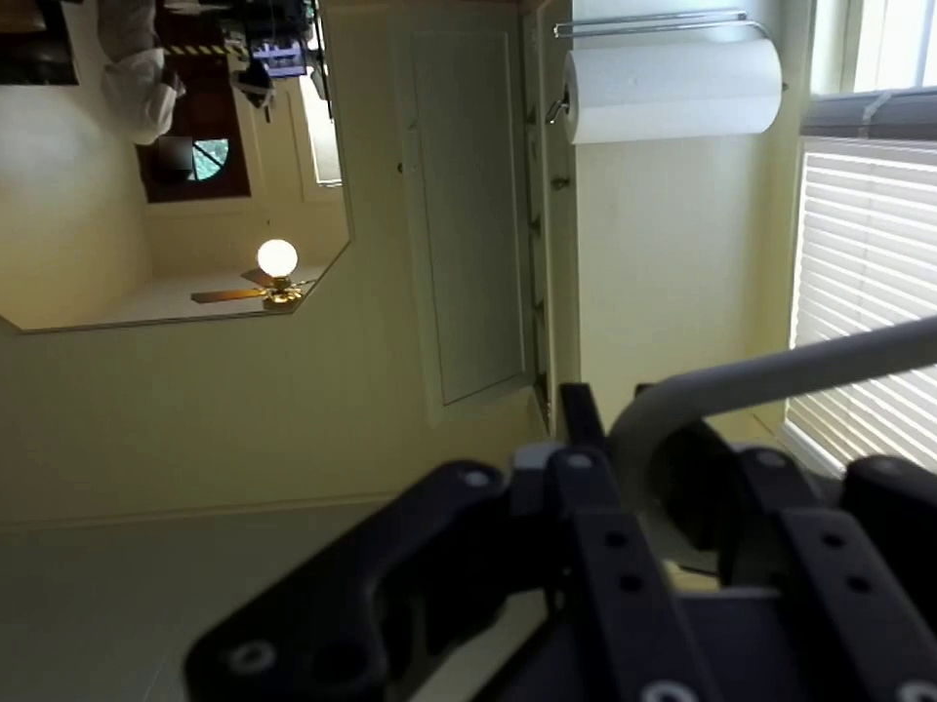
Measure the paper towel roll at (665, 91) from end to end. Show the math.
Actual size: about 30.4 cm
Endpoints: (568, 97), (781, 84)
Size in pixels = sqrt((781 - 568)^2 + (97 - 84)^2) = 213 px
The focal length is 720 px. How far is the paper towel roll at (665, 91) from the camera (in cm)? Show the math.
Distance = focal length * actual size / size in pixels = 720 * 30.4 / 213 = 102.8 cm
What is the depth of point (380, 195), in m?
2.08
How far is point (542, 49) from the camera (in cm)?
146.7
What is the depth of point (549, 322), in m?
1.68
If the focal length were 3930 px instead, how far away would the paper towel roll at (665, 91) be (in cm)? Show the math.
Distance = focal length * actual size / size in pixels = 3930 * 30.4 / 213 = 560.9 cm
